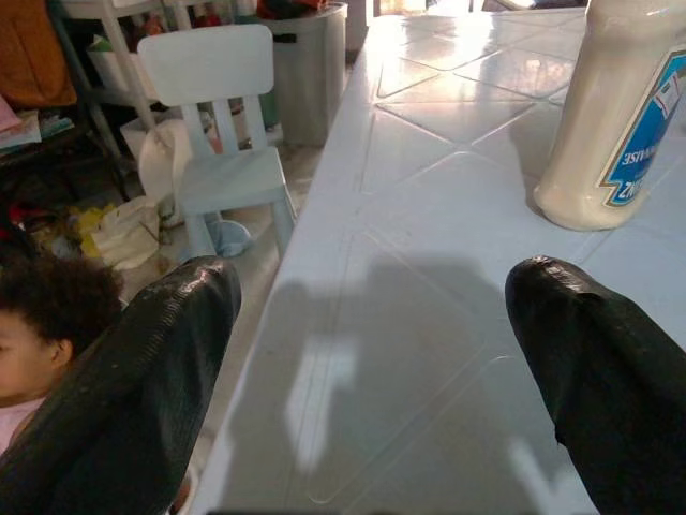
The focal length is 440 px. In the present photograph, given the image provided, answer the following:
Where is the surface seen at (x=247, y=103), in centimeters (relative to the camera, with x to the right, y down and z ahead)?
(-26.8, -41.9, 117.8)

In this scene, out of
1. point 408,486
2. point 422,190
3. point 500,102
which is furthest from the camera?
point 500,102

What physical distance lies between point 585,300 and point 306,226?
172 millimetres

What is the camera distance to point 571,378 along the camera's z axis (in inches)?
2.99

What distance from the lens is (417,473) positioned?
12.6cm

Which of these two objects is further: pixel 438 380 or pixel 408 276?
pixel 408 276

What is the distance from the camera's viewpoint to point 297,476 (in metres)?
0.128

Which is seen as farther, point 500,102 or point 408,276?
point 500,102

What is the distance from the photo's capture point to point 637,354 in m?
0.063

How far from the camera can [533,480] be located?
0.401 ft

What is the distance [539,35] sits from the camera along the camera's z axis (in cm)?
53.5

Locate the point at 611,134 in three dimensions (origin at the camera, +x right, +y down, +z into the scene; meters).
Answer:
(0.110, -0.051, 0.177)

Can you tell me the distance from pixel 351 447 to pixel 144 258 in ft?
4.101

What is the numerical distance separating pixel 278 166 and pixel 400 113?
834 millimetres

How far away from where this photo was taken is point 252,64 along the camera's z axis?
1126mm

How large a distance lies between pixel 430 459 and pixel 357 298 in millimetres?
75

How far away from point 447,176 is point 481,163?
0.088 feet

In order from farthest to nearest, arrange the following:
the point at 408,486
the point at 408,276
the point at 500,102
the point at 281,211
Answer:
the point at 281,211 > the point at 500,102 > the point at 408,276 > the point at 408,486

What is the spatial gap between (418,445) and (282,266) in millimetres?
106

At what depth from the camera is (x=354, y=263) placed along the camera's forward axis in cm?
20.6

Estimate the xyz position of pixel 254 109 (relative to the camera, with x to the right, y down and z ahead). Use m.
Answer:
(-0.250, -0.405, 1.190)

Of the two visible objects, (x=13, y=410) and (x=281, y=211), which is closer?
(x=13, y=410)

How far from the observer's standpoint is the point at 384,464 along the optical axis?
129mm
